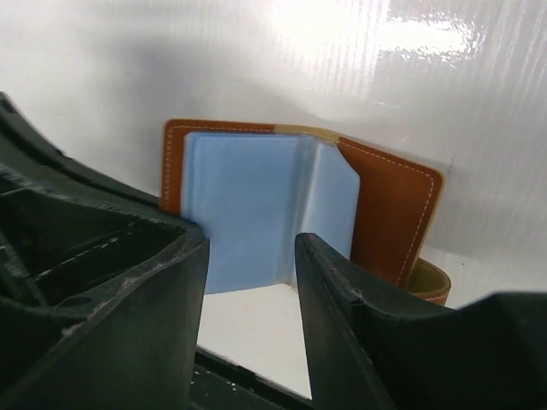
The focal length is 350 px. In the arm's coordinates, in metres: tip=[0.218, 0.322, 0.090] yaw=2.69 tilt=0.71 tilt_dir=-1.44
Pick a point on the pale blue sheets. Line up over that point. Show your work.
Pale blue sheets: at (251, 207)
Going straight down, the gripper lands at: (288, 206)
Error right in the image ≈ -0.016 m
Error up in the image ≈ 0.001 m
Image right, in the arm's axes = (cos(yaw), sin(yaw)) = (cos(2.69), sin(2.69)) = (-0.900, 0.436)
Image up, in the arm's axes = (-sin(yaw), cos(yaw)) = (-0.436, -0.900)
Move = error right × image right + error up × image up = -0.016 × (-0.900, 0.436) + 0.001 × (-0.436, -0.900) = (0.014, -0.008) m
Target = tip + move = (0.218, 0.322) + (0.014, -0.008) = (0.232, 0.314) m
Distance to move = √(0.014² + (-0.008)²) = 0.016 m
Lined up to begin with (within 0.02 m)? 0.016 < 0.02, so yes
